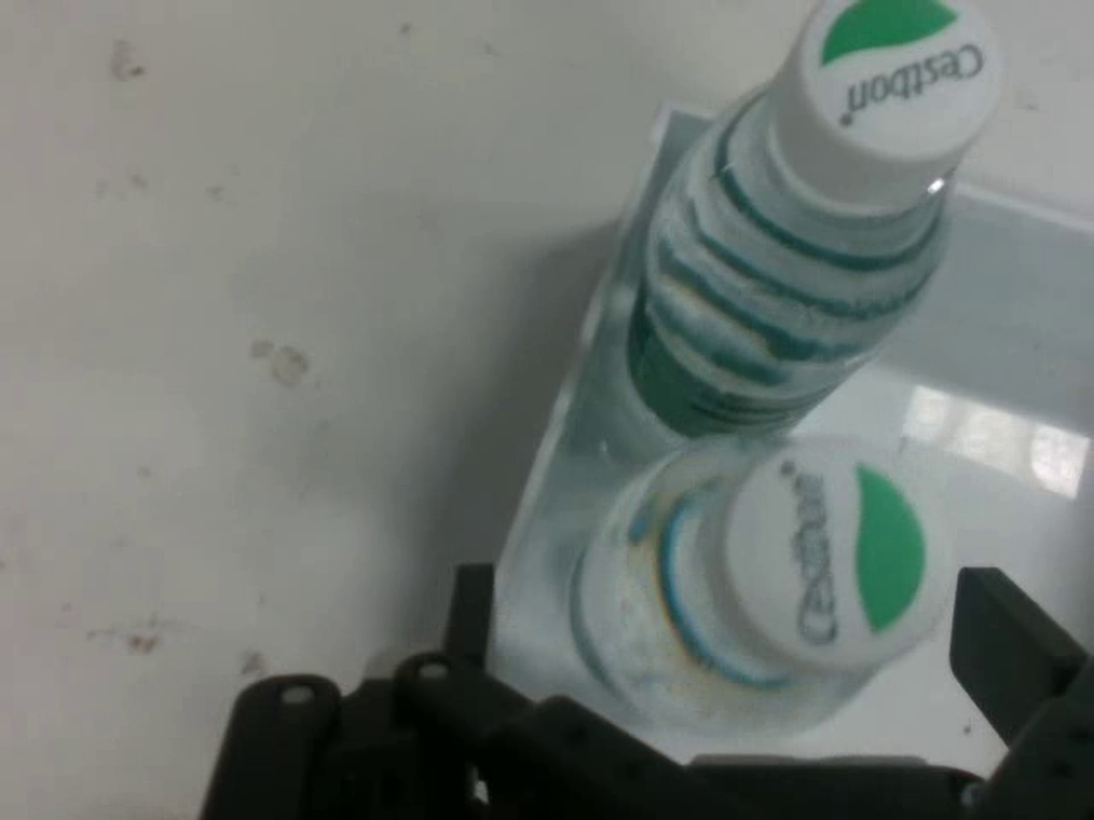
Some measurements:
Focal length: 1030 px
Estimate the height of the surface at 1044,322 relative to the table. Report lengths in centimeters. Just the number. 2.6
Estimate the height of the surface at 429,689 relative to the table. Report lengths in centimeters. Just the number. 19.7
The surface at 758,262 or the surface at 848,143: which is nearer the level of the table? surface at 758,262
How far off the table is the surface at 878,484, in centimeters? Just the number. 19.1
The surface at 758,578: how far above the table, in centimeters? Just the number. 19.2
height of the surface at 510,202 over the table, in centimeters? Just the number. 0.0
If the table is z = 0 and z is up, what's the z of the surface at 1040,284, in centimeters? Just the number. 4.9
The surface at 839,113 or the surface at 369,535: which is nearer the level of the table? surface at 369,535
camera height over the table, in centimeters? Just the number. 32.9
